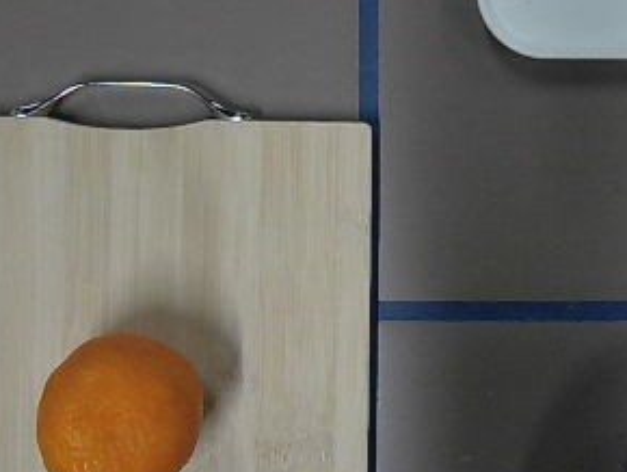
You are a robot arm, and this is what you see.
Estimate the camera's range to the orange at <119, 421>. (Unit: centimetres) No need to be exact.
Its depth is about 44 centimetres.

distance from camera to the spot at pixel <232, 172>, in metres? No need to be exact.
0.49 metres, roughly.

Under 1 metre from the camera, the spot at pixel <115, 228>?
yes

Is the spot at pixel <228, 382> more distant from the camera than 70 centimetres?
no

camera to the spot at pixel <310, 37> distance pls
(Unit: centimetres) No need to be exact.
50 centimetres or so.

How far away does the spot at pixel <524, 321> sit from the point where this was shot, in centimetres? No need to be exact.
Depth: 50 centimetres.

